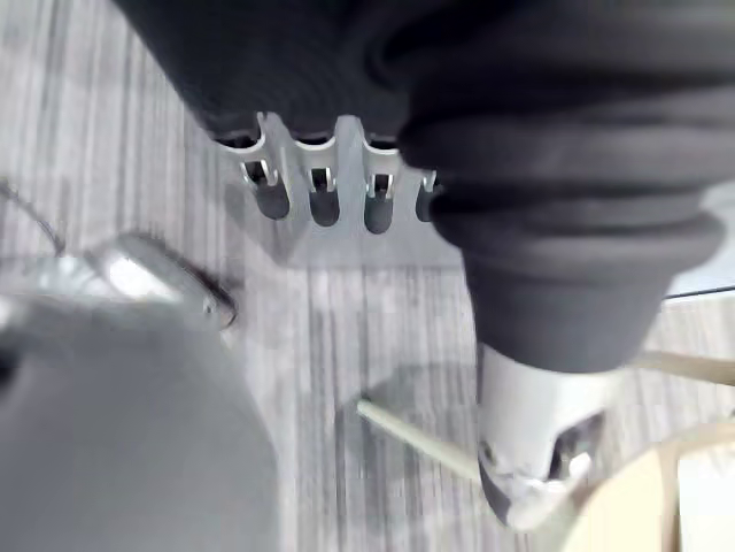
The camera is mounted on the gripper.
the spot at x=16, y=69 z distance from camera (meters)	0.489
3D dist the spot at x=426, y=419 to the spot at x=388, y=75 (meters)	0.671
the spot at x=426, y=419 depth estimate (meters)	0.656
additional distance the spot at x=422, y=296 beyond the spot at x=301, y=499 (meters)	0.122
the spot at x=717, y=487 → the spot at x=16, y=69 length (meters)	0.916
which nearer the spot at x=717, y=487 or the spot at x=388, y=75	spot at x=388, y=75
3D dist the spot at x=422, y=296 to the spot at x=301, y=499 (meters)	0.407
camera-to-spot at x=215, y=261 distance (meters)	0.550
